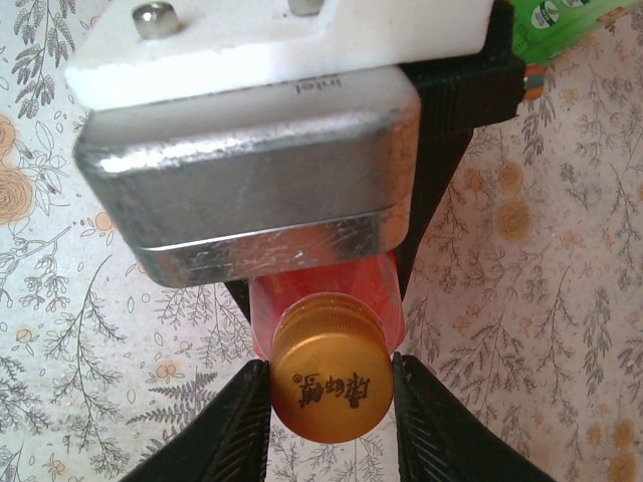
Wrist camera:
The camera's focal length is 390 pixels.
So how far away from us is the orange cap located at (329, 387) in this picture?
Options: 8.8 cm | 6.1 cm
8.8 cm
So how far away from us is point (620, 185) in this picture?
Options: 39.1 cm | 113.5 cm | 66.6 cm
39.1 cm
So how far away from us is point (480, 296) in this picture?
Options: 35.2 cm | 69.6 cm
35.2 cm
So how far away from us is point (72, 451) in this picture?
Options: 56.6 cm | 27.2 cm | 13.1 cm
27.2 cm
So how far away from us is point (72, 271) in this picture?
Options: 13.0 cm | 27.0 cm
27.0 cm
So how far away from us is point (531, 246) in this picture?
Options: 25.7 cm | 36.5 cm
36.5 cm
